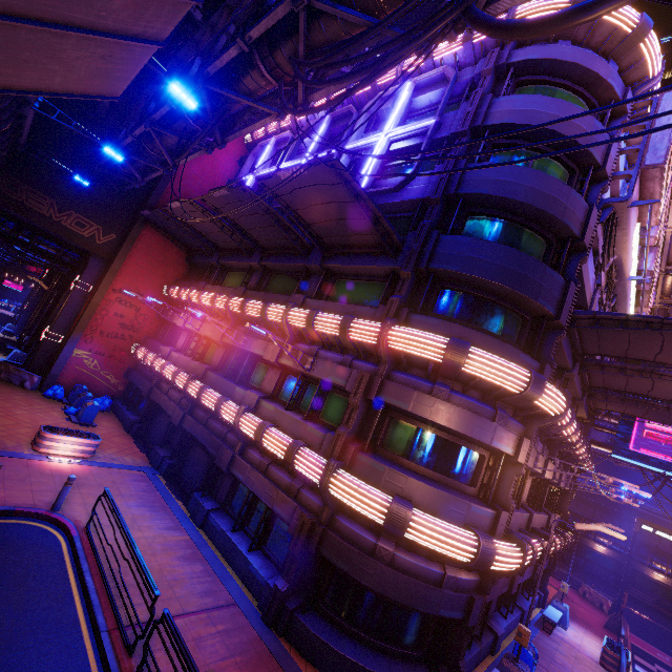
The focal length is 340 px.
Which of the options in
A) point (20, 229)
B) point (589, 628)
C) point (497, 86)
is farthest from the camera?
point (20, 229)

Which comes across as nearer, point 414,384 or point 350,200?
point 414,384

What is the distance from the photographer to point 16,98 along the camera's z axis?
11.5 metres

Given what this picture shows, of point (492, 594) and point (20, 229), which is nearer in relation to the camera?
point (492, 594)

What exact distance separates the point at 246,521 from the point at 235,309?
971 cm

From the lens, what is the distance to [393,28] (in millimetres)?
6871

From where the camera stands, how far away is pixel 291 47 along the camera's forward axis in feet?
27.9

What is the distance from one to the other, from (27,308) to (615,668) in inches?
2014

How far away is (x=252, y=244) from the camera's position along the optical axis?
17703 mm

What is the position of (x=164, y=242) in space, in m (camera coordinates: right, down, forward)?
(-12.33, -6.75, 24.12)

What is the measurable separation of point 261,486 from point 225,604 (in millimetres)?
3340

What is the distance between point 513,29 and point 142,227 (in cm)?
2450

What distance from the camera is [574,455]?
16.5 meters

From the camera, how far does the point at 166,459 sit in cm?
1650

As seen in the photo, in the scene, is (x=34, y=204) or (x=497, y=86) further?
(x=34, y=204)

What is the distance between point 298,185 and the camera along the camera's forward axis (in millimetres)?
11391

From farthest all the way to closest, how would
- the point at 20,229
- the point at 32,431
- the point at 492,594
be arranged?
the point at 20,229 > the point at 32,431 > the point at 492,594

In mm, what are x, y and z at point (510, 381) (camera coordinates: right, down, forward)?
(4878, 1274, 9375)

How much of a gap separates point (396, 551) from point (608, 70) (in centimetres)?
1787

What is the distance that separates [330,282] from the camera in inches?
590

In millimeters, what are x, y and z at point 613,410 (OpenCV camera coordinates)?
(17242, 4596, 20859)

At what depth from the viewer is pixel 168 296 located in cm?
2409

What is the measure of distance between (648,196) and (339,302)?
12322 millimetres
